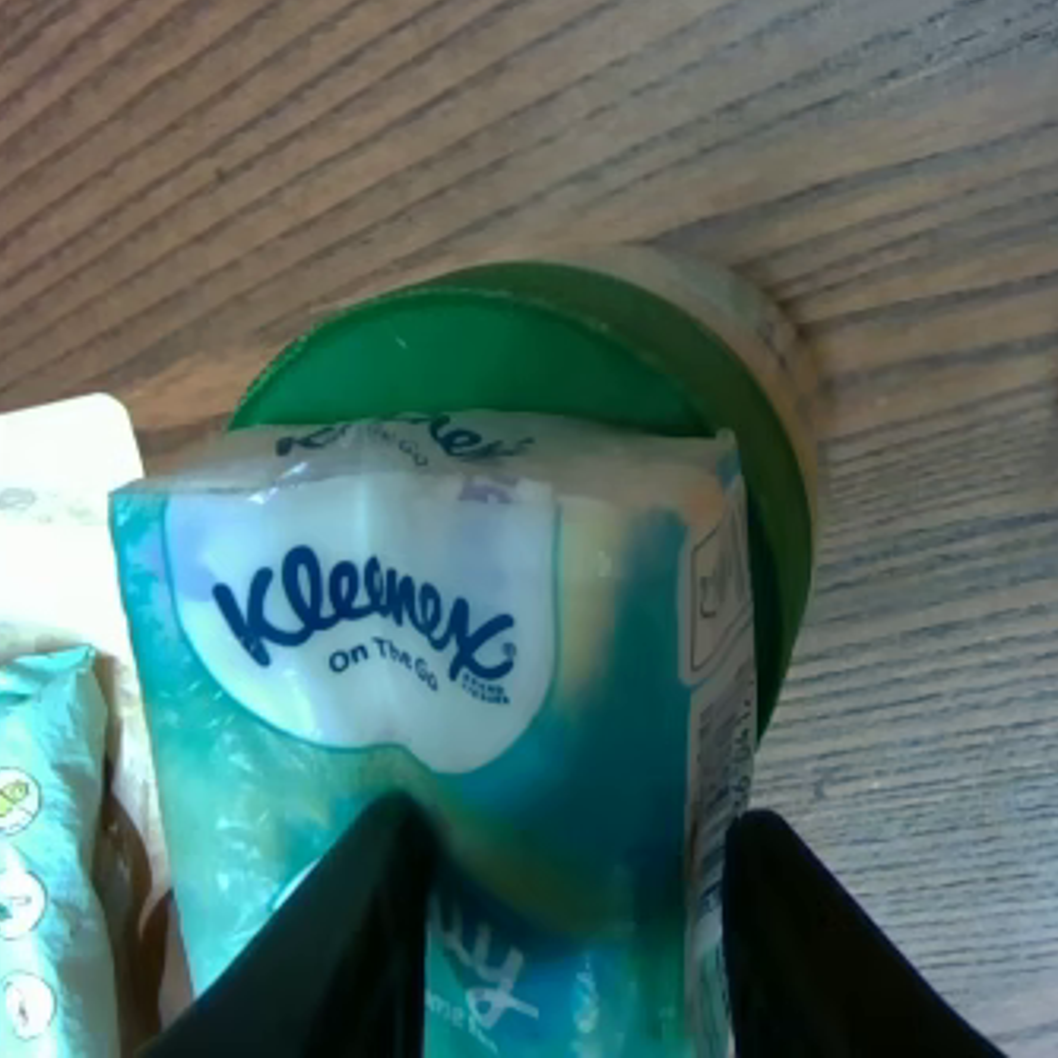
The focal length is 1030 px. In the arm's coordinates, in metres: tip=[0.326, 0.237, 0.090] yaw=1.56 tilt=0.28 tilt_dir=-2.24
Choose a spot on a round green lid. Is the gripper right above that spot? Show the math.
Round green lid: at (511, 334)
Where the gripper would land: (603, 860)
Error right in the image ≈ -0.013 m
Error up in the image ≈ 0.046 m
Image right, in the arm's axes = (cos(yaw), sin(yaw)) = (cos(1.56), sin(1.56)) = (0.011, 1.000)
Image up, in the arm's axes = (-sin(yaw), cos(yaw)) = (-1.000, 0.011)
Move = error right * image right + error up * image up = -0.013 * (0.011, 1.000) + 0.046 * (-1.000, 0.011) = (-0.046, -0.012) m
Target = tip + move = (0.326, 0.237) + (-0.046, -0.012) = (0.280, 0.225) m
Distance to move = sqrt((-0.046)^2 + (-0.012)^2) = 0.048 m
Lined up (within 0.02 m)? 0.048 >= 0.02, so no
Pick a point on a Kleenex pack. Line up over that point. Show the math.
Kleenex pack: at (435, 593)
Where the gripper would land: (603, 860)
Error right in the image ≈ -0.011 m
Error up in the image ≈ 0.029 m
Image right, in the arm's axes = (cos(yaw), sin(yaw)) = (cos(1.56), sin(1.56)) = (0.011, 1.000)
Image up, in the arm's axes = (-sin(yaw), cos(yaw)) = (-1.000, 0.011)
Move = error right * image right + error up * image up = -0.011 * (0.011, 1.000) + 0.029 * (-1.000, 0.011) = (-0.029, -0.011) m
Target = tip + move = (0.326, 0.237) + (-0.029, -0.011) = (0.297, 0.226) m
Distance to move = sqrt((-0.029)^2 + (-0.011)^2) = 0.031 m
Lined up before the move (within 0.02 m)? 0.031 >= 0.02, so no
